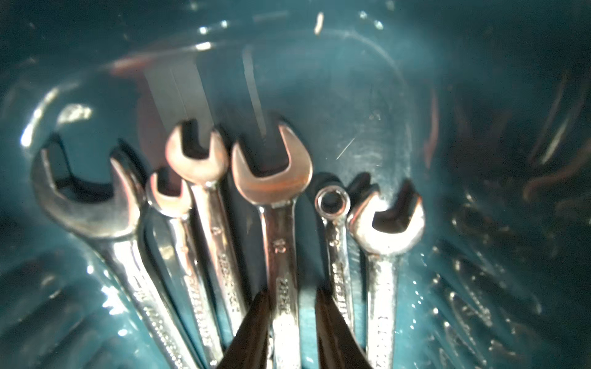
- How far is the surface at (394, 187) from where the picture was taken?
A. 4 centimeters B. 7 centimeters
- B.
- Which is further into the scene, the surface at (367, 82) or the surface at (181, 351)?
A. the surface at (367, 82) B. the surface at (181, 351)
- B.
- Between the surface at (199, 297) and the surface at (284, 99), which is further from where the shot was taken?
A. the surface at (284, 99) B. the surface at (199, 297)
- B.
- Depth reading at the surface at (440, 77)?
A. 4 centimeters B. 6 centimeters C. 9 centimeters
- B.
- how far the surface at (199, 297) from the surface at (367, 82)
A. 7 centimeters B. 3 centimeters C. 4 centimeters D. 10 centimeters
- D.
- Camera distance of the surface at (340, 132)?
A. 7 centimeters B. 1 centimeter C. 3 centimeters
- A.
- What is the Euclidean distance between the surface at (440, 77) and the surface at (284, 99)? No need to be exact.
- 5 centimeters
